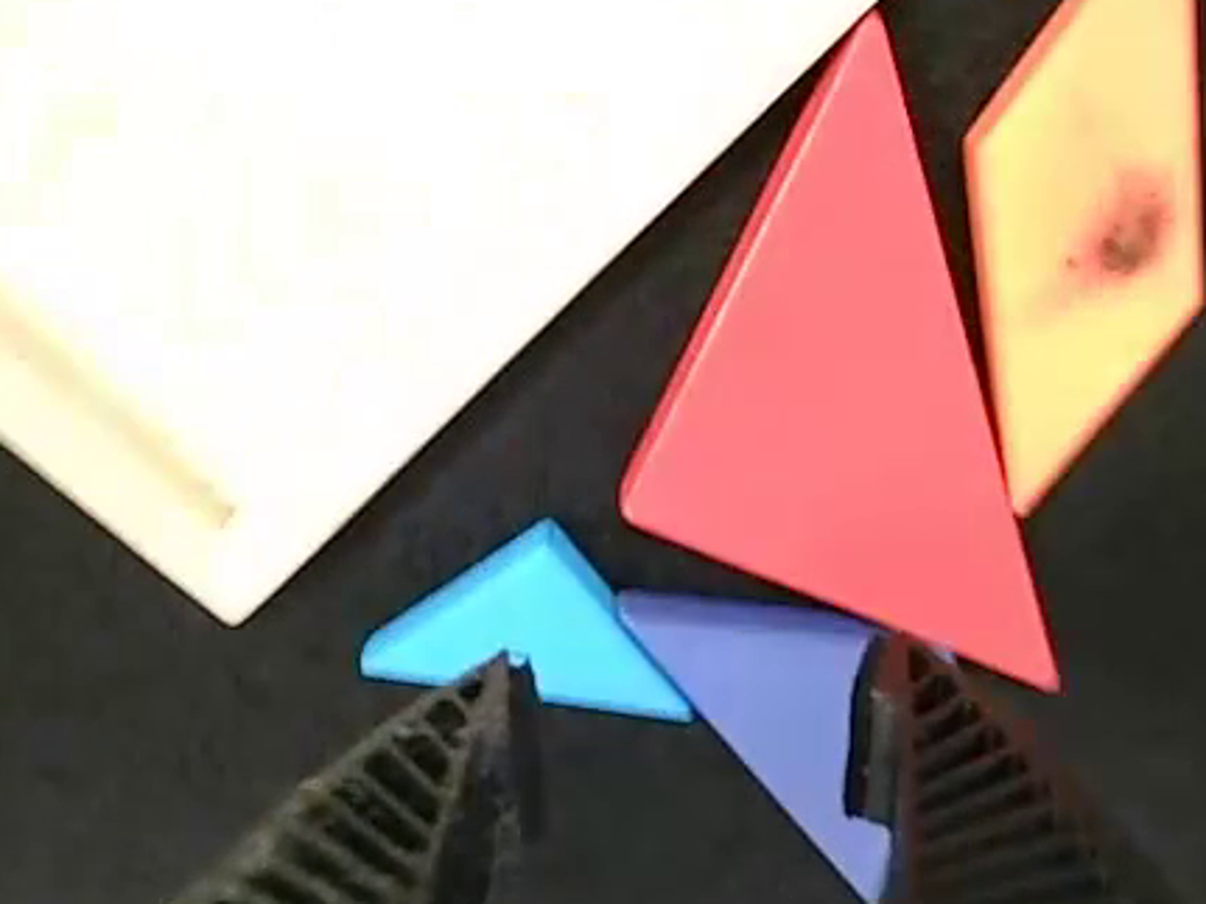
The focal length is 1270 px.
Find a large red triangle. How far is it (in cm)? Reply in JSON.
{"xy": [838, 404], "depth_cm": 16.4}
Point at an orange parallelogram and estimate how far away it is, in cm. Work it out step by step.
Pixel: (1089, 205)
Opposite edges: (969, 198), (1201, 191)
Span in the image = sqrt((1201 - 969)^2 + (198 - 191)^2) = 232 px
Real span ≈ 2.6 cm
Distance from the camera = focal length * real span / span in the image = 1270 * 2.6 / 232 = 14.2 cm
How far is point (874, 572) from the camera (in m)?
0.18
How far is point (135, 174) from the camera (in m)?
0.15
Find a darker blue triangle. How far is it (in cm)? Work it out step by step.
Pixel: (773, 703)
Opposite edges: (738, 757), (876, 634)
Span in the image = sqrt((876 - 738)^2 + (757 - 634)^2) = 185 px
Real span ≈ 2.8 cm
Distance from the camera = focal length * real span / span in the image = 1270 * 2.8 / 185 = 19.2 cm
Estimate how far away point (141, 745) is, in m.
0.19
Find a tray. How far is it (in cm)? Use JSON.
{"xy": [295, 180], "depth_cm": 15.6}
